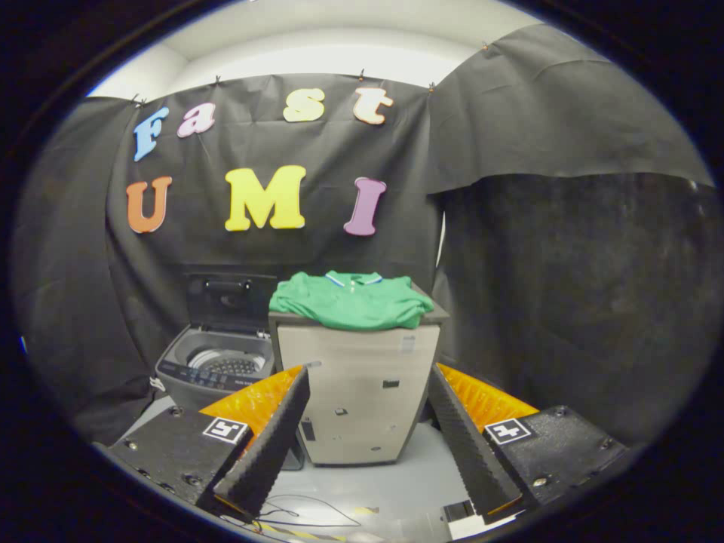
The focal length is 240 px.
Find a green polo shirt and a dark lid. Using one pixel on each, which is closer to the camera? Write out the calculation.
Green polo shirt: at (348, 300), depth ≈ 50.5 cm
Dark lid: at (228, 296), depth ≈ 70.0 cm
Depths: 50.5 < 70.0
Answer: green polo shirt
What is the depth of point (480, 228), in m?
0.798
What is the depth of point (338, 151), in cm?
92.5
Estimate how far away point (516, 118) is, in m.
0.444
